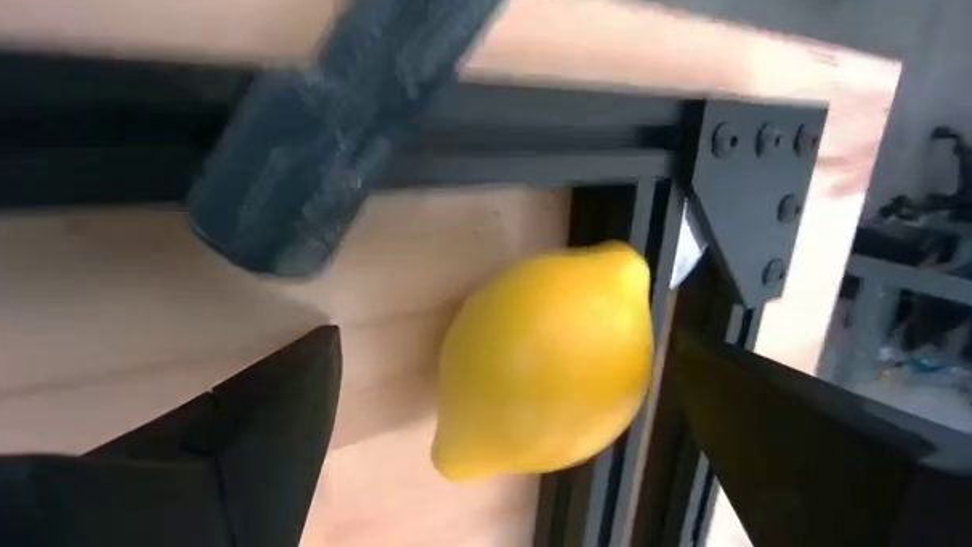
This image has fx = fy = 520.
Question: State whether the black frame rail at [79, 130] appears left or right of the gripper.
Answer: left

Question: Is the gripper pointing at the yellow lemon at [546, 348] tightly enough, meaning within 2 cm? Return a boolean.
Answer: true

